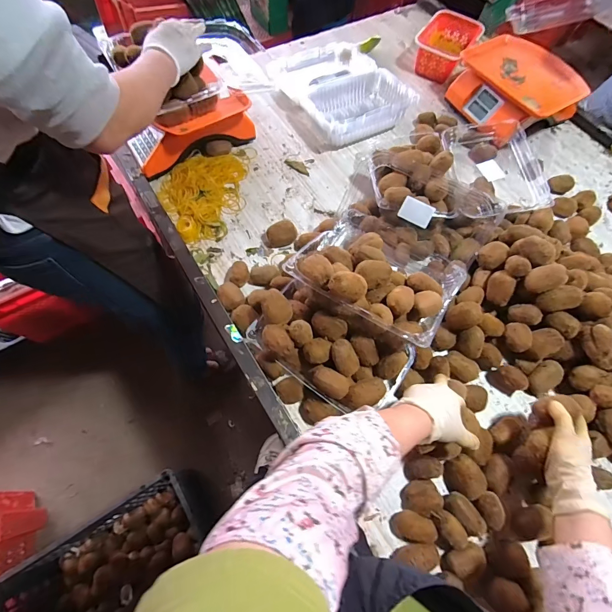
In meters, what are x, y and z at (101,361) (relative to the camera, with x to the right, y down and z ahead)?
(-0.760, 0.207, 1.267)

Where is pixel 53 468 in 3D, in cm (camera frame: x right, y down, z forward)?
(-91.1, 58.6, 122.9)

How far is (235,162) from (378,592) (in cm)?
85.9

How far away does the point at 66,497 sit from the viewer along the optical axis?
3.924 feet

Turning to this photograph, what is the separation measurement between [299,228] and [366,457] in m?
0.574

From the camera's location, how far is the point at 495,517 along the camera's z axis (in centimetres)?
52.4

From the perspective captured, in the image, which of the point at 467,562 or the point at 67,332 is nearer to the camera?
the point at 467,562

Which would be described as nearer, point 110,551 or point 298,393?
point 298,393

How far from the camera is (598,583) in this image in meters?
0.365

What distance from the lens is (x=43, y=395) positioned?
1.282 m

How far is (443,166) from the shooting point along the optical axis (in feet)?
2.377

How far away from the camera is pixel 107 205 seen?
2.045 ft

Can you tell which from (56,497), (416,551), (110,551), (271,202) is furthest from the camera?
(56,497)

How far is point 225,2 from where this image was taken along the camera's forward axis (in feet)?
5.385

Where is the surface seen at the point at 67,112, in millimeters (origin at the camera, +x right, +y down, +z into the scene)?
(-292, -237, 417)

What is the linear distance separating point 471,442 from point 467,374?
17.1 centimetres

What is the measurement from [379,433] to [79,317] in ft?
4.021

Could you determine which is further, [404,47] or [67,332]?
[67,332]

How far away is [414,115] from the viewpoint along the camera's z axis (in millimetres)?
960

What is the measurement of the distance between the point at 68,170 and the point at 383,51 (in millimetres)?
1028

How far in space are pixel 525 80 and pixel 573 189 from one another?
31.6 cm

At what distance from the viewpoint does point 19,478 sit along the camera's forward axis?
3.978ft

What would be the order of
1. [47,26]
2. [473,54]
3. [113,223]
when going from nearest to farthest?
[47,26] < [113,223] < [473,54]
